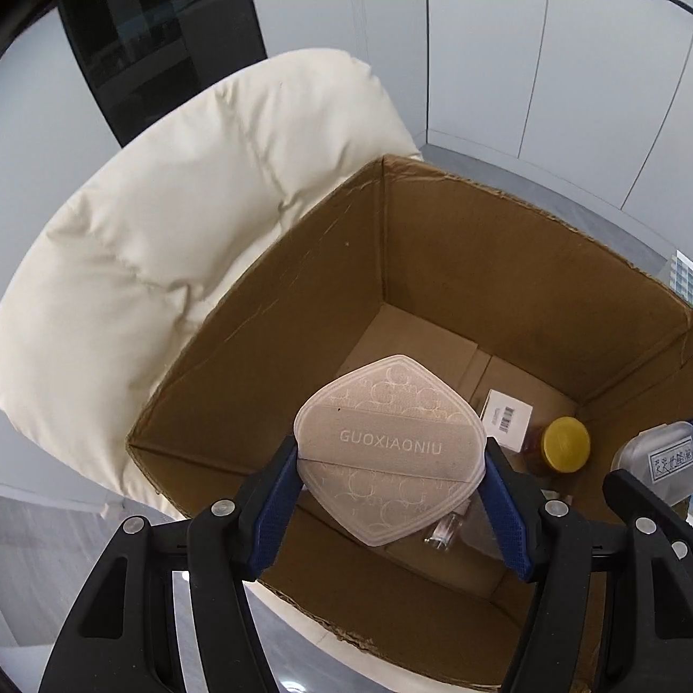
Q1. Planning a pinch grasp on the beige mask pack seen at (x=391, y=453): how wide is it?
A1. around 2.4 inches

Q2. I'm trying to figure out if the open cardboard box seen at (x=261, y=329) or the beige mask pack seen at (x=391, y=453) is closer to the camera. Which?
A2. the beige mask pack

Q3. What distance separates the open cardboard box seen at (x=261, y=329) from the beige mask pack seen at (x=391, y=453)?
A3. around 6.0 inches

